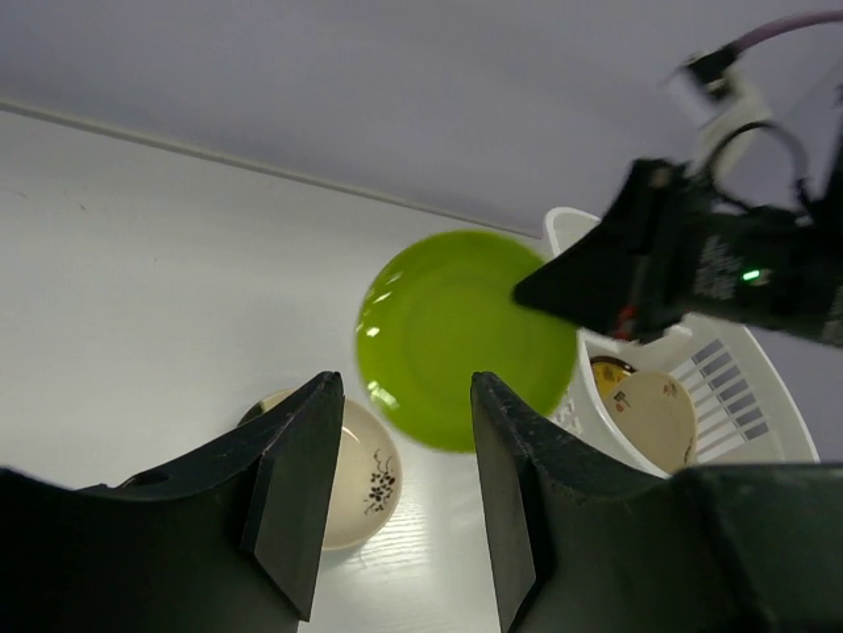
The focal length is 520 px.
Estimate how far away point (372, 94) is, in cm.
65.7
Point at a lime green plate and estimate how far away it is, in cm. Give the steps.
Pixel: (440, 319)
Edge pixels: (366, 384), (523, 308)
Span in the image = sqrt((523 - 366)^2 + (384 - 308)^2) = 174 px
True span: about 11.7 cm
Distance = focal length * true span / span in the image = 520 * 11.7 / 174 = 35.0 cm
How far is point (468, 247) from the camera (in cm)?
35.1
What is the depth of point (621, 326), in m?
0.28
